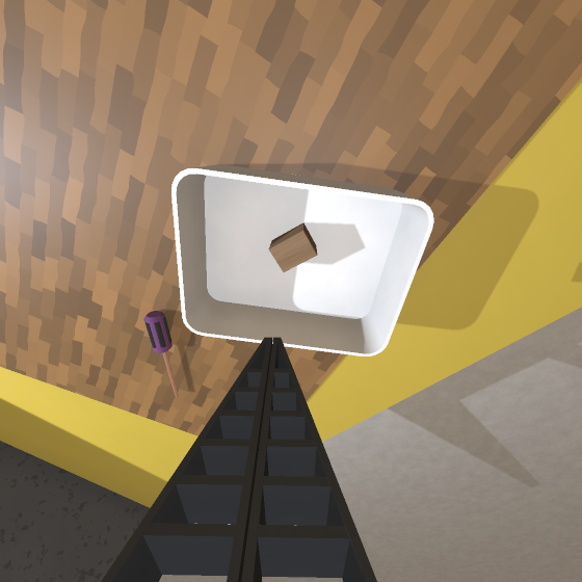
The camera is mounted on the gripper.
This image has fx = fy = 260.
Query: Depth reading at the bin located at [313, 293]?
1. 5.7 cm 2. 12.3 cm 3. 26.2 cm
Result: 3. 26.2 cm
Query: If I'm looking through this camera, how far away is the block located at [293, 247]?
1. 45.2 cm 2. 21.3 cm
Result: 2. 21.3 cm
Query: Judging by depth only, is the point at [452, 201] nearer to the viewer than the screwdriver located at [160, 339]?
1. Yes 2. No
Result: 1. Yes
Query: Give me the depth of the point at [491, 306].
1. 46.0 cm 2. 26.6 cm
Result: 2. 26.6 cm
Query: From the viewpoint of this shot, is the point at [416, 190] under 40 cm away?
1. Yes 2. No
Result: 1. Yes
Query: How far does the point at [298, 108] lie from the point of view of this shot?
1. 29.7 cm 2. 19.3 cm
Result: 2. 19.3 cm
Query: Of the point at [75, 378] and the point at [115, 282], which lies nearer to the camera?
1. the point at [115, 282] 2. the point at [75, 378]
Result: 1. the point at [115, 282]
